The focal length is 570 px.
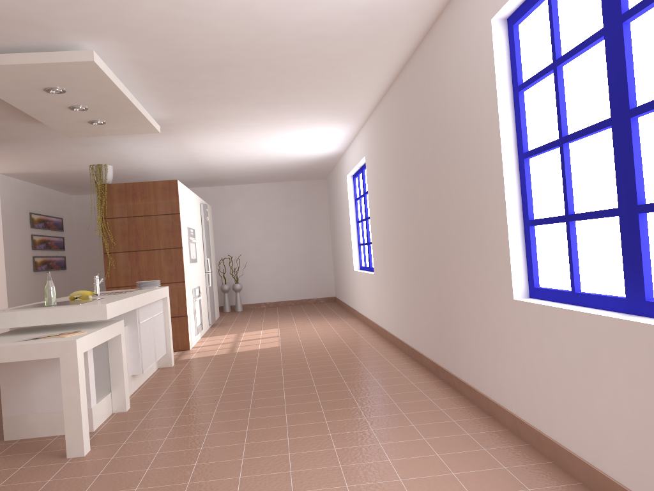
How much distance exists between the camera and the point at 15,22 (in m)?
3.30

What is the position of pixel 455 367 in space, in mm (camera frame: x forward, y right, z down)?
(3922, 891, 842)

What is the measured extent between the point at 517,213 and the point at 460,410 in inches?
51.1

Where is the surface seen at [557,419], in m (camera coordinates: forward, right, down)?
(2.51, 1.02, 0.77)

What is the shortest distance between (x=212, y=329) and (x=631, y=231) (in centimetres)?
710

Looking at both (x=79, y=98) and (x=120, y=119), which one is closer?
(x=79, y=98)

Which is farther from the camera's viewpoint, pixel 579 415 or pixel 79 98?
pixel 79 98

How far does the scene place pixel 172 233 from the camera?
6.62 metres

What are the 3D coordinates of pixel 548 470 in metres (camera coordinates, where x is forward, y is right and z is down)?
(2.47, 0.97, 0.98)

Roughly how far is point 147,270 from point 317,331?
2263 millimetres

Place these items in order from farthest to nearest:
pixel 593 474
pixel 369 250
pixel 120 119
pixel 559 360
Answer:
pixel 369 250
pixel 120 119
pixel 559 360
pixel 593 474

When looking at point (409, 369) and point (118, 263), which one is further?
point (118, 263)

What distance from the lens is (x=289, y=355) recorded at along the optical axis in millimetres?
5786

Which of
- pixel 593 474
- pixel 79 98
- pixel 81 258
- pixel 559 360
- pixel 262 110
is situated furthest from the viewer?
pixel 81 258

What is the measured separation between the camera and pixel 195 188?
1130cm

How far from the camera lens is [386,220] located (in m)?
5.87

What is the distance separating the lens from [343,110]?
5978 mm

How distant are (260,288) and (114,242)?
507cm

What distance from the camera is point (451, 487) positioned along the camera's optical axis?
7.78ft

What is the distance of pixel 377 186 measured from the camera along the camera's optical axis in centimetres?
621

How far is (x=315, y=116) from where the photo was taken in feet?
20.2

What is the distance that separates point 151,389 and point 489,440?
2.90 metres

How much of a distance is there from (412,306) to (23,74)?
11.4ft
